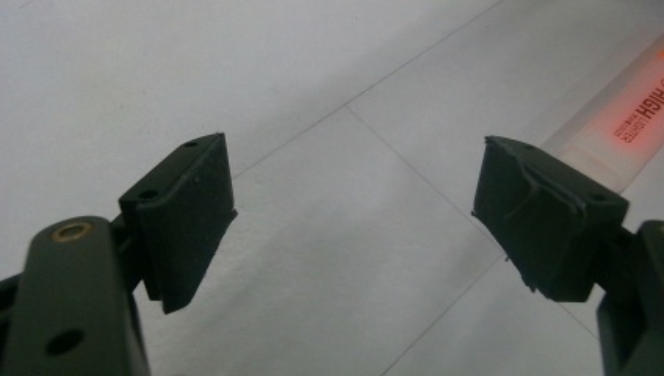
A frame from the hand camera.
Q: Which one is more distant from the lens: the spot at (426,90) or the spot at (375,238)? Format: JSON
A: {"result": "spot at (426,90)"}
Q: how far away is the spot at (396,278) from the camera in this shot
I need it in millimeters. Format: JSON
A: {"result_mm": 124}
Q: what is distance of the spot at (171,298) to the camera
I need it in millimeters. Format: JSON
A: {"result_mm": 77}
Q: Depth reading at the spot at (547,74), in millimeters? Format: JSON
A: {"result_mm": 166}
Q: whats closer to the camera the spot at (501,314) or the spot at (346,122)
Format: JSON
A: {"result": "spot at (501,314)"}
